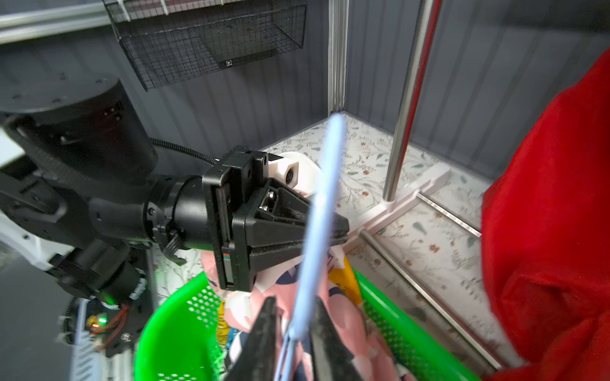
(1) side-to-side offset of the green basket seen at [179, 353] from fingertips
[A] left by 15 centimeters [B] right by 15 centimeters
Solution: [A] left by 15 centimeters
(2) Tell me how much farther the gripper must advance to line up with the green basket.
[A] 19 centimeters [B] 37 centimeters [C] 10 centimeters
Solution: [C] 10 centimeters
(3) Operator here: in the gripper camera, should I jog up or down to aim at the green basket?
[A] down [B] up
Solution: [A] down
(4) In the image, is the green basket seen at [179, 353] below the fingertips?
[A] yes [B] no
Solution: [A] yes
